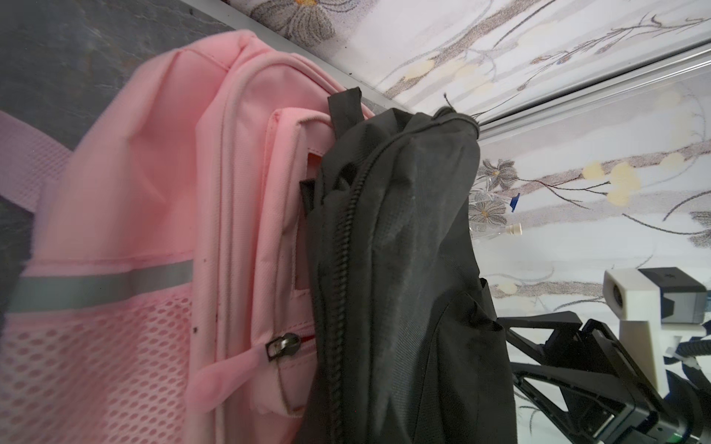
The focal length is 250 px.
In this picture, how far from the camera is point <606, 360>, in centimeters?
~22 centimeters
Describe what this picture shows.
A dark zippered fabric bag is in front of a pink backpack with mesh and a reflective strip, near a wall with a floral and branch pattern, with a black and white mechanical device at the right.
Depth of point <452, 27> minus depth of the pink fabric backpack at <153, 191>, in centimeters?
~21 centimeters
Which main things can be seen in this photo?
Pink backpack, black fabric bag, patterned wall, black and white mechanical device
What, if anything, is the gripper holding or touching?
The black gripper-like device at the right edge appears to be touching the dark fabric bag.
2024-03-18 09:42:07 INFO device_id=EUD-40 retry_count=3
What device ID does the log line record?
The log line records the device ID EUD-40.
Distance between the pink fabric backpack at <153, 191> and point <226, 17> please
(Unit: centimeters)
~17 centimeters
